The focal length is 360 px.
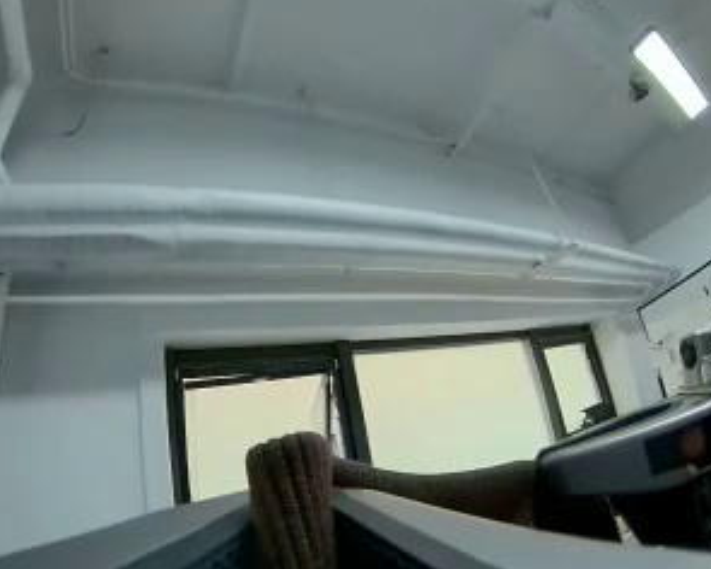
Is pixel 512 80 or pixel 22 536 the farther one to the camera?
pixel 512 80

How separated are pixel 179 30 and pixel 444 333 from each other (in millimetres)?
2362

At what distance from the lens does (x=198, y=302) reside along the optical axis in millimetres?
1467

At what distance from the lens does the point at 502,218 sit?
261.3 cm

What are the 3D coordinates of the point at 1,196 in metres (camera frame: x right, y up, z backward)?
(-1.009, 0.286, -0.760)

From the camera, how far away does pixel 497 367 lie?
254.1cm

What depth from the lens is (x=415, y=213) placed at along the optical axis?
1.473 metres

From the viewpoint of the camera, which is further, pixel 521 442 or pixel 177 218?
pixel 521 442

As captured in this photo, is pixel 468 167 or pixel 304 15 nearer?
pixel 304 15

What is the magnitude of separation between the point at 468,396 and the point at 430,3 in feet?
7.954

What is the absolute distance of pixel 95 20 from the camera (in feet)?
4.596

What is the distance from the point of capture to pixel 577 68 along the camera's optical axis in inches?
96.15

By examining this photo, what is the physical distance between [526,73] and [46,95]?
3.052 metres

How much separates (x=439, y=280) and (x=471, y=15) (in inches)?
65.26

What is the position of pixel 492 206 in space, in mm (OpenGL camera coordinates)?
(1002, 574, -2619)

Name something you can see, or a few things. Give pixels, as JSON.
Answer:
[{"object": "ribbed brown hem", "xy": [295, 546]}]

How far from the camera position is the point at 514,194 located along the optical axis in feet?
9.434

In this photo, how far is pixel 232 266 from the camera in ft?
4.402
